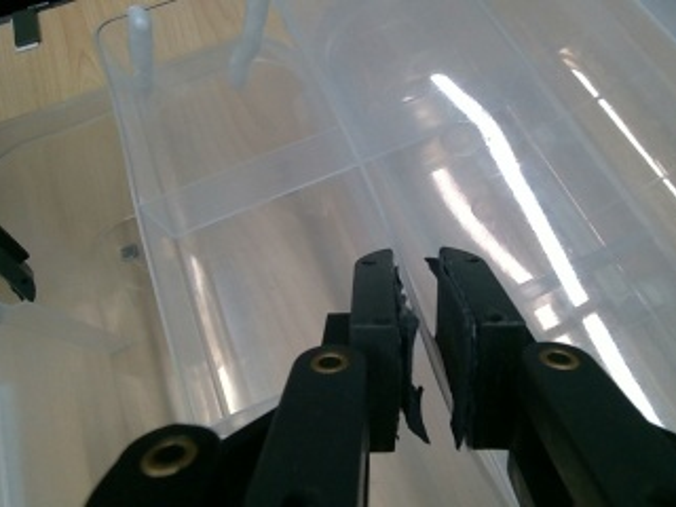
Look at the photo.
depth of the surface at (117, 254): 33.7cm
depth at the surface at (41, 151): 38.3cm
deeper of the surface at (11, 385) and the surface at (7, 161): the surface at (7, 161)
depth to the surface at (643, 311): 27.3cm
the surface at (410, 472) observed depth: 25.6cm
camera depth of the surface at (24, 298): 24.1cm
